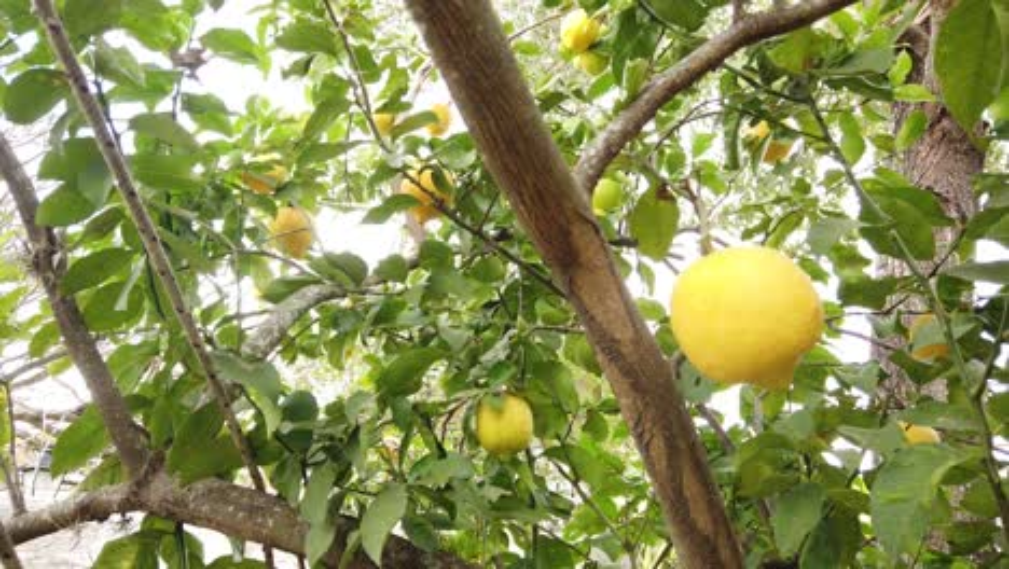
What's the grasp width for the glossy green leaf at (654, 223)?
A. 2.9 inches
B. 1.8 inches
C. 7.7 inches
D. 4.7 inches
B
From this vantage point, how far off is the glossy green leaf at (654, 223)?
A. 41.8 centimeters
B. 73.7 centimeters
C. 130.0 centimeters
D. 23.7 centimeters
C
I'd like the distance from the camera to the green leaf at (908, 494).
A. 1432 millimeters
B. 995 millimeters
B
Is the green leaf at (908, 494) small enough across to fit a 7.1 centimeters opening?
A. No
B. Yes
B
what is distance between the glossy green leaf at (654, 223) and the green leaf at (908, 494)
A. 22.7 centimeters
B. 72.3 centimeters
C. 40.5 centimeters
C
